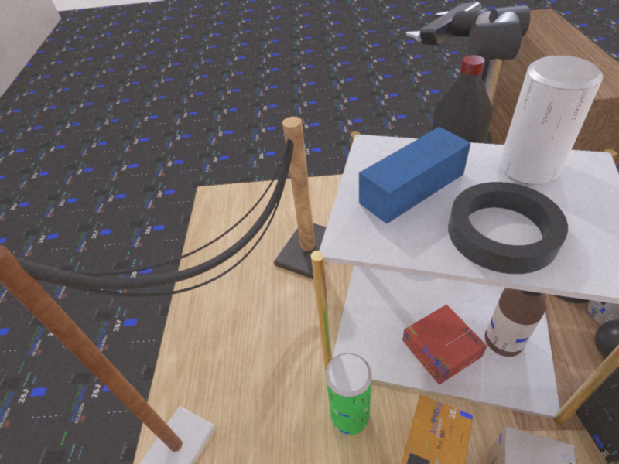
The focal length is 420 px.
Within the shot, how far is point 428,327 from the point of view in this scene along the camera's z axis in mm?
615

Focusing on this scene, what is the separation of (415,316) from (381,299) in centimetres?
6.2

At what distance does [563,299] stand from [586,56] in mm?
1308

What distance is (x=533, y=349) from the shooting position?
61.4 centimetres

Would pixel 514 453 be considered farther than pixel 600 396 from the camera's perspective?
No

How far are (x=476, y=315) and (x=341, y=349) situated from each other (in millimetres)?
220

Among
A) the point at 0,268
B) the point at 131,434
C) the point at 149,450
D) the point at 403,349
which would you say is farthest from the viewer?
the point at 131,434

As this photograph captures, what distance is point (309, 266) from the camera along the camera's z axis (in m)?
0.747

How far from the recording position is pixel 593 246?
1.341ft

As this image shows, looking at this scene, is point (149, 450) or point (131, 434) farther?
point (131, 434)

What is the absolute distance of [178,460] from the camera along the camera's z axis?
1.780 feet

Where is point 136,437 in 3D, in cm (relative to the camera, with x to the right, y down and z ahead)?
(-55.3, 65.7, 134.1)

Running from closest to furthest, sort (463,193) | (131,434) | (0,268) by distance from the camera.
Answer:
1. (0,268)
2. (463,193)
3. (131,434)

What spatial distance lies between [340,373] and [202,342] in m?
0.285

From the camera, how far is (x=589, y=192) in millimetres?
459

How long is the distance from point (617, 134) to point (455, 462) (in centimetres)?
147.3

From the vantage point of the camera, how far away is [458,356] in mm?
580

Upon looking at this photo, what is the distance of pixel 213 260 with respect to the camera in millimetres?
509

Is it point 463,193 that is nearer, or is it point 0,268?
point 0,268

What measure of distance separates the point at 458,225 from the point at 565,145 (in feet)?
0.487

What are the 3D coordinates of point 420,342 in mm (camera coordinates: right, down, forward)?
(159, 158, 600)

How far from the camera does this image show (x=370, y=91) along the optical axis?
8.974 ft

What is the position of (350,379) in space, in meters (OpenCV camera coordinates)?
(0.047, 0.167, 0.476)
